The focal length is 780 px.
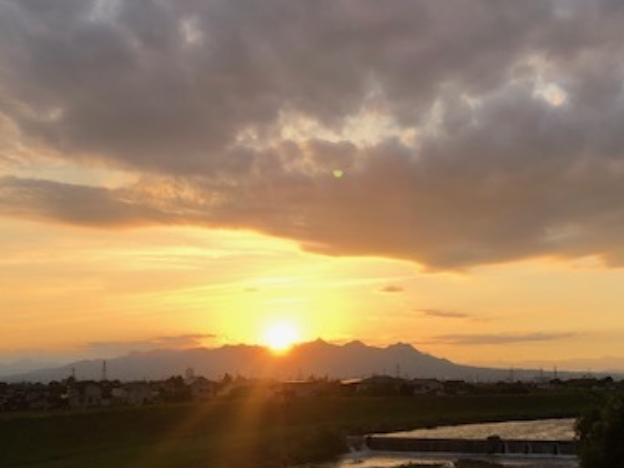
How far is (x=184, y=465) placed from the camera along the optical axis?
7310cm

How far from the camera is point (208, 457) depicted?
257 ft

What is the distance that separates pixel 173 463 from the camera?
242ft

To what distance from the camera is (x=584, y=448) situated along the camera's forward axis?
5445 centimetres

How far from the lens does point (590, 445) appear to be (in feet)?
177

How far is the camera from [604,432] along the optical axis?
5243 cm

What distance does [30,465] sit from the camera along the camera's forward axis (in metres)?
71.4
